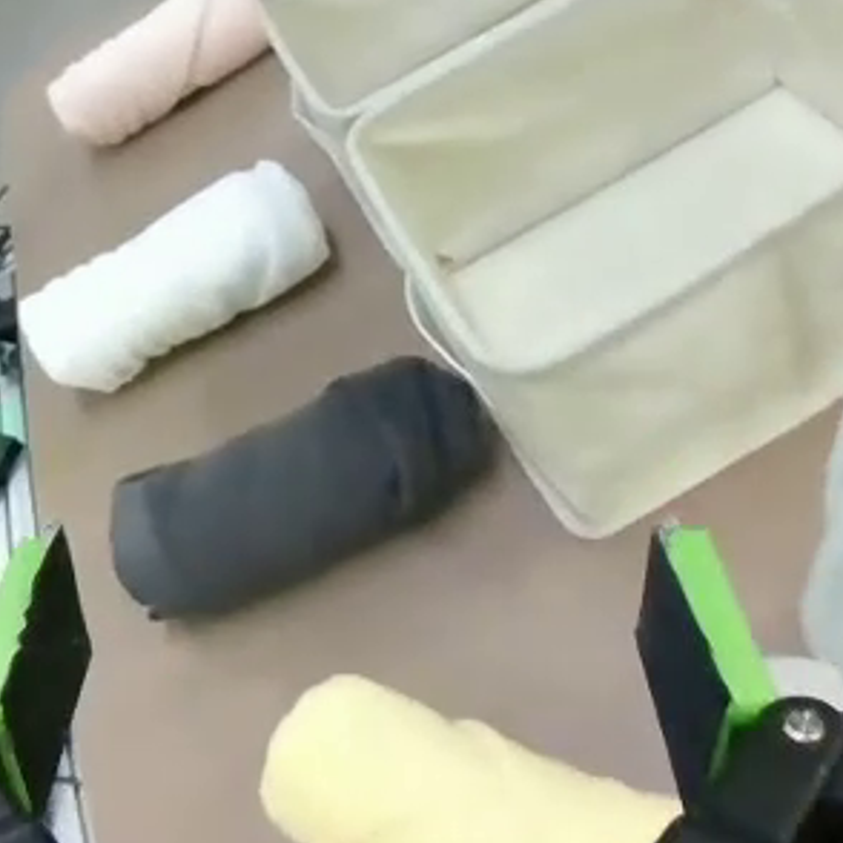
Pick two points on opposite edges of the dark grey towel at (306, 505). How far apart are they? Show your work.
Actual span ≈ 8.0 cm
Edge pixels: (269, 425), (333, 562)
Span in the image = √((333 - 269)² + (562 - 425)²) = 151 px
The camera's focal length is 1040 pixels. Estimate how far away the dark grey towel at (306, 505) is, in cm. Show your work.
Distance from the camera = focal length · actual span / span in the image = 1040 · 8.0 / 151 = 55.1 cm
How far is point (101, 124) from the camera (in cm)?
90.3
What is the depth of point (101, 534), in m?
0.64
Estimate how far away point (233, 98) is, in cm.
90.2
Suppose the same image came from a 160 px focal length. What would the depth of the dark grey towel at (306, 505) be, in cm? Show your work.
Distance from the camera = focal length · actual span / span in the image = 160 · 8.0 / 151 = 8.5 cm
